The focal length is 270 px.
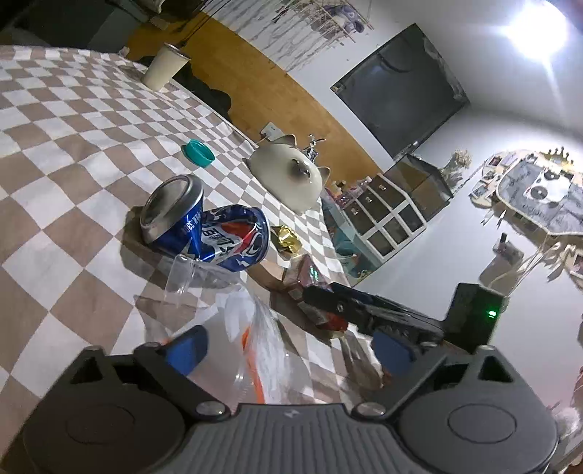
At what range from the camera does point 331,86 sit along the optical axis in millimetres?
1268

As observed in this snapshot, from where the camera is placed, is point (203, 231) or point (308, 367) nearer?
point (203, 231)

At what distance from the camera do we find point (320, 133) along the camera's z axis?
1400mm

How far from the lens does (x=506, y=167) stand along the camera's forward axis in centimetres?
89.6

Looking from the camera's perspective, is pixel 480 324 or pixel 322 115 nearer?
pixel 480 324

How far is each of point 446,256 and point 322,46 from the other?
124.9 cm

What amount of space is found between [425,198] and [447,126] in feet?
2.738

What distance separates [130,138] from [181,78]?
0.940 m

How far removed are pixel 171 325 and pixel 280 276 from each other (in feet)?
0.484

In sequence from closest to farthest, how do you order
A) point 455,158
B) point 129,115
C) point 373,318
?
point 373,318
point 129,115
point 455,158

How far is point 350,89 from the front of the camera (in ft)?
4.250

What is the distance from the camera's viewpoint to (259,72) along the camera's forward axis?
1.170 metres

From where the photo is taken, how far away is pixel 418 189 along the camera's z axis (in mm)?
1067

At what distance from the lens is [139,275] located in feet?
0.509

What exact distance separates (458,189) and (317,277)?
47.14 inches

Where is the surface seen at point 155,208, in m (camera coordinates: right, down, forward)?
(-0.095, -0.041, 0.172)

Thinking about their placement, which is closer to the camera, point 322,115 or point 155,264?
point 155,264

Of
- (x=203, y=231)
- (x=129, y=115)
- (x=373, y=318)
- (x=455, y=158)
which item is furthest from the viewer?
(x=455, y=158)

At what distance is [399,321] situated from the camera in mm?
208

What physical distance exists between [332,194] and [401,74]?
926mm

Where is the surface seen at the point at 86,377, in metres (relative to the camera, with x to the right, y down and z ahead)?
(-0.070, 0.038, 0.067)

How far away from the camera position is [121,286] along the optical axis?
13.9 centimetres

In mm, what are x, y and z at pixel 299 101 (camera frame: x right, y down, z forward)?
(49, -895, 1287)
